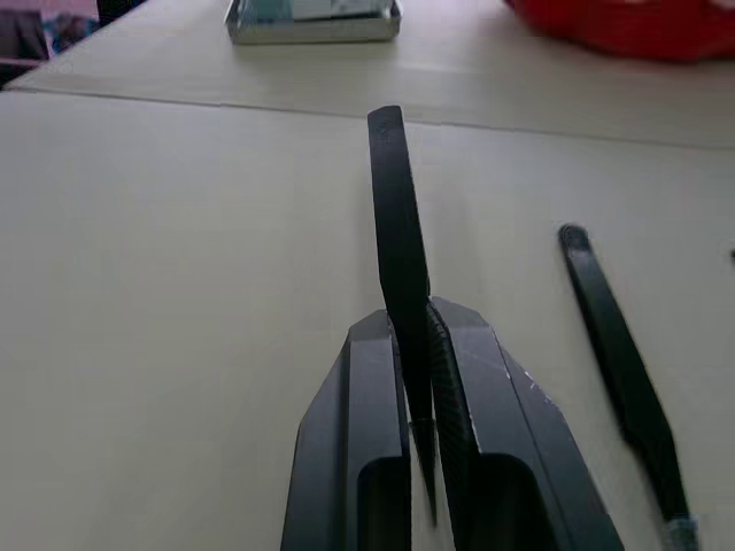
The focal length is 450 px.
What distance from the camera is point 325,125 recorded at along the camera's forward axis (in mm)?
213

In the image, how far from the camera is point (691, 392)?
122 mm

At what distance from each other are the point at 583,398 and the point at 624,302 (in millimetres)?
41

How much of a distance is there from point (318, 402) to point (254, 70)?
0.792 ft

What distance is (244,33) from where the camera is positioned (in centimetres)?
27.9

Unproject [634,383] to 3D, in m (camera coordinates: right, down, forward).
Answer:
(0.072, 0.030, 0.122)

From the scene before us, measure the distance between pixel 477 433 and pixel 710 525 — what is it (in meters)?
0.08

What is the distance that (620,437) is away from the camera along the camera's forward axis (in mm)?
113

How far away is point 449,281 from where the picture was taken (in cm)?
14.5

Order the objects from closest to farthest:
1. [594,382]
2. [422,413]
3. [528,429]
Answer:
[528,429]
[422,413]
[594,382]

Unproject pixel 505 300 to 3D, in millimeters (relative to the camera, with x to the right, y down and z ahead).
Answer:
(43, 8, 142)

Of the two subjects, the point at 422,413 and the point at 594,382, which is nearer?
the point at 422,413

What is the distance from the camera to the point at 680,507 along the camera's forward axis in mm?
101

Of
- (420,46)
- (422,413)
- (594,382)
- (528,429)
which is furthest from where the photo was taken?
(420,46)

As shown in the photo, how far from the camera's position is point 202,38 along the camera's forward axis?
0.29 m

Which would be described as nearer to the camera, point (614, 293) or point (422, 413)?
point (422, 413)

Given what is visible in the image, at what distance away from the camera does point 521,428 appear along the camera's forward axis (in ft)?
0.20

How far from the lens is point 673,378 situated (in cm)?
12.5

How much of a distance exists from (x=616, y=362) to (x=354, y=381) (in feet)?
0.30

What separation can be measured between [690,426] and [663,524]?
2.9cm

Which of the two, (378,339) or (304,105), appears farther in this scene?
(304,105)

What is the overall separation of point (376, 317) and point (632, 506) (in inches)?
2.92

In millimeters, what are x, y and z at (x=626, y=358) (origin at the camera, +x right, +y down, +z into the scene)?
(73, 24, 127)
